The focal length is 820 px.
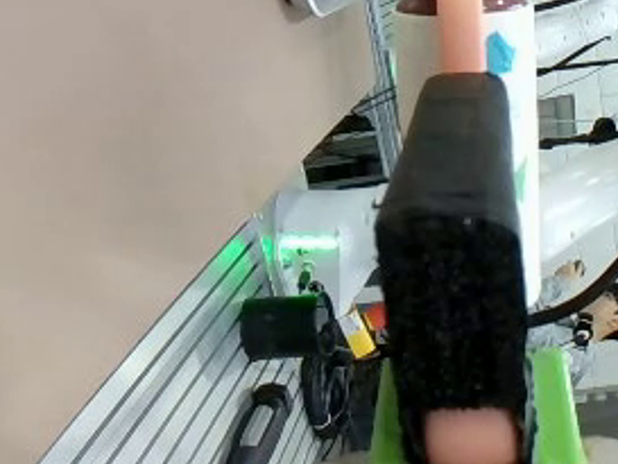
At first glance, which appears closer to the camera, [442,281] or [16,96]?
[442,281]

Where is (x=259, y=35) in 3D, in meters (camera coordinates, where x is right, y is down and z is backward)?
(-0.051, -0.184, -0.757)

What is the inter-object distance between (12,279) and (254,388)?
26.66 inches

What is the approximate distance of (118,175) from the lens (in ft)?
1.617

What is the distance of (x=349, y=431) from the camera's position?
128.9cm

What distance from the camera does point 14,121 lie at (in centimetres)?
39.5

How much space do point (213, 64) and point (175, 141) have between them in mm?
105

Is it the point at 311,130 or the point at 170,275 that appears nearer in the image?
the point at 170,275

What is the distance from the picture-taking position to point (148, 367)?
773 mm

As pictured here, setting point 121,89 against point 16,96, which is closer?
point 16,96

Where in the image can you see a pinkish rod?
(458, 19)

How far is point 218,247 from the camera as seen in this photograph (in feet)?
2.065

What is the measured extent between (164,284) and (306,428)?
687 millimetres

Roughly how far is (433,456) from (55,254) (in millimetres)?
354

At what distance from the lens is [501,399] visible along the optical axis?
97mm

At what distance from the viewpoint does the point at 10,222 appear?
387mm

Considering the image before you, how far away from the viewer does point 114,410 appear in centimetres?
69.9

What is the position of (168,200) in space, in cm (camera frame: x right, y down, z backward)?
(-9.7, -2.1, -55.6)
